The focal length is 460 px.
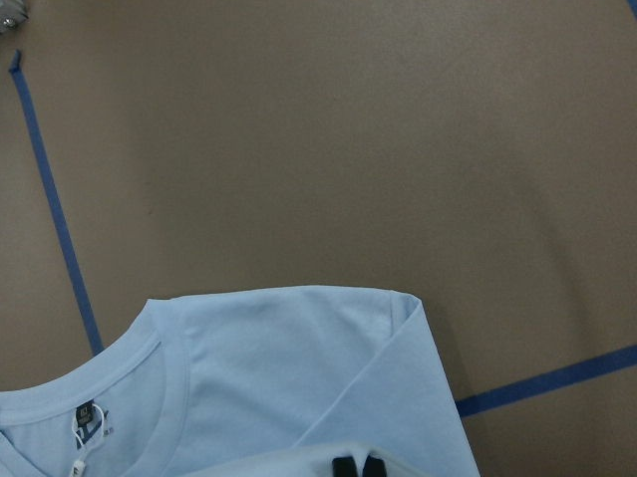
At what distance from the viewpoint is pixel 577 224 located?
0.255 metres

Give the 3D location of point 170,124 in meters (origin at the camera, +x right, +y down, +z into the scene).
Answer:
(-0.104, -0.080, 0.325)

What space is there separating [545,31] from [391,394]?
0.229 meters

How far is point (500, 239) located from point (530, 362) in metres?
0.071

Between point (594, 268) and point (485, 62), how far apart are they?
0.134m

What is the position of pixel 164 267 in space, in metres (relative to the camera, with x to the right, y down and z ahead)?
(-0.106, 0.020, 0.319)

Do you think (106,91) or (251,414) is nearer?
(251,414)

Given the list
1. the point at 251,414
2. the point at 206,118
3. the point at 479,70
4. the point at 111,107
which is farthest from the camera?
the point at 111,107

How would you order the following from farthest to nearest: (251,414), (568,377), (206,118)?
1. (206,118)
2. (251,414)
3. (568,377)

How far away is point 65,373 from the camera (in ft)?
1.093

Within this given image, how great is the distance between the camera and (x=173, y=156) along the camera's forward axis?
0.323 meters

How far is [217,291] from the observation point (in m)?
0.308

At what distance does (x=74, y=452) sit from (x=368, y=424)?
212mm

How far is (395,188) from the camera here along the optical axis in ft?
0.926

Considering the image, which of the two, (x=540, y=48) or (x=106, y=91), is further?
(x=106, y=91)

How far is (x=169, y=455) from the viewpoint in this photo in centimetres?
30.6

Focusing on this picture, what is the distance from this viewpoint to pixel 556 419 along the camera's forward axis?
0.823ft

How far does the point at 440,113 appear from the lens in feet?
0.912

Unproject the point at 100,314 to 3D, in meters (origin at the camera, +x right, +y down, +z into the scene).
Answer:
(-0.156, 0.054, 0.330)

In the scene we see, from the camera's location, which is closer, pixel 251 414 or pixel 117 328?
pixel 251 414

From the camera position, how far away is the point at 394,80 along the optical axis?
0.286m

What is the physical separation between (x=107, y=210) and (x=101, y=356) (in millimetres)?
104

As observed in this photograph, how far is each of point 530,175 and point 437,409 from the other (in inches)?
5.65
